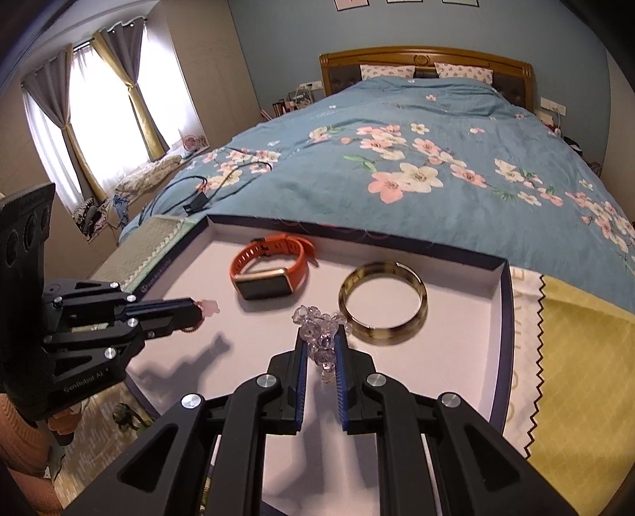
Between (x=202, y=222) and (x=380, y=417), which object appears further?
(x=202, y=222)

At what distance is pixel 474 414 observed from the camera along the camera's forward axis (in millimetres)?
56

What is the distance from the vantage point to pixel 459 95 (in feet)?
3.263

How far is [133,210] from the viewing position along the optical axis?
1.541 metres

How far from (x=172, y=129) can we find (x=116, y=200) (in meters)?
1.035

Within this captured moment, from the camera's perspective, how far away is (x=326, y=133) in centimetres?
62.8

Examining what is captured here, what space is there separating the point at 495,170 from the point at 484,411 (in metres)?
0.602

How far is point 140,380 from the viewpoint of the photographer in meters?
0.155

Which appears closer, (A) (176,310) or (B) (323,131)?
(A) (176,310)

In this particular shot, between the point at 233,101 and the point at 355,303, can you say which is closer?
the point at 355,303

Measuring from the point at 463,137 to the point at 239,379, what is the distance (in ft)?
2.803

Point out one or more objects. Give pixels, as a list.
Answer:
- clear faceted crystal bracelet (322, 335)

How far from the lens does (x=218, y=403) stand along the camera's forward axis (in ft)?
0.235

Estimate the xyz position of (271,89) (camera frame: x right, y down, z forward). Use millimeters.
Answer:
(-511, -2012, 2041)

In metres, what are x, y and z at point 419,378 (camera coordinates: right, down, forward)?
(0.059, 0.060, 0.125)

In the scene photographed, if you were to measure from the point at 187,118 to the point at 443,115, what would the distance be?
7.510 ft

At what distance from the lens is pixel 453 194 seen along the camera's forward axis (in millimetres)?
351

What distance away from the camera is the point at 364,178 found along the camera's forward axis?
15.43 inches
